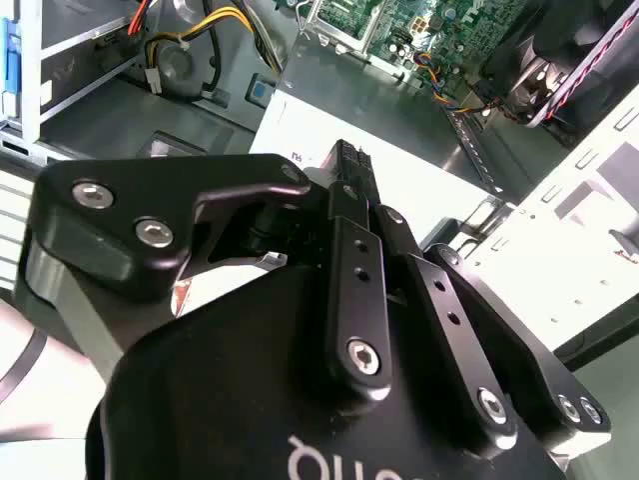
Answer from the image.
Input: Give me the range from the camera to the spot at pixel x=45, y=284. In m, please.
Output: 0.079 m
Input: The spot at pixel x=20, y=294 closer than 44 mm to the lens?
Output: no
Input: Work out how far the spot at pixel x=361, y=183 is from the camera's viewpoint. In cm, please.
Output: 15.3 cm
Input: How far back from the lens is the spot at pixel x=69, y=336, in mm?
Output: 85 mm
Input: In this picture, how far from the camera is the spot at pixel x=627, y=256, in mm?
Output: 445 mm
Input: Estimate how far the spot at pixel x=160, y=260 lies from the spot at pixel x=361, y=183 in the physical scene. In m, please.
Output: 0.096 m
